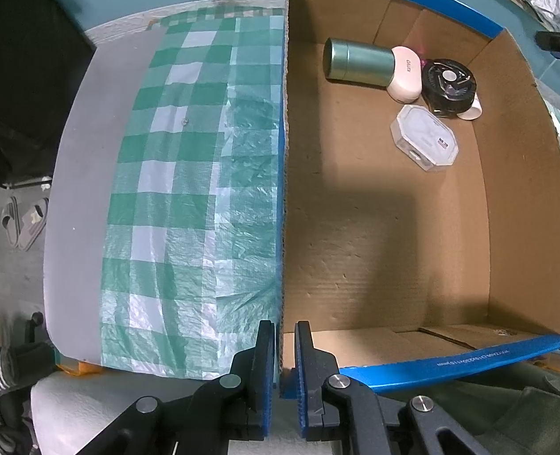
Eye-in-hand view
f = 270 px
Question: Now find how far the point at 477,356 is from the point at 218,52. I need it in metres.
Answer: around 0.348 m

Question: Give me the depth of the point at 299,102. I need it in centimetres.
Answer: around 23.9 cm

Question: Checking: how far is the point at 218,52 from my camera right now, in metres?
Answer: around 0.250 m

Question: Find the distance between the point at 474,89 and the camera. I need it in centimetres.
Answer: around 19.8 cm

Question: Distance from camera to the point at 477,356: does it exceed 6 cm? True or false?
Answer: true

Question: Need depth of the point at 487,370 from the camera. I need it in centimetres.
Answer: around 10.1 cm

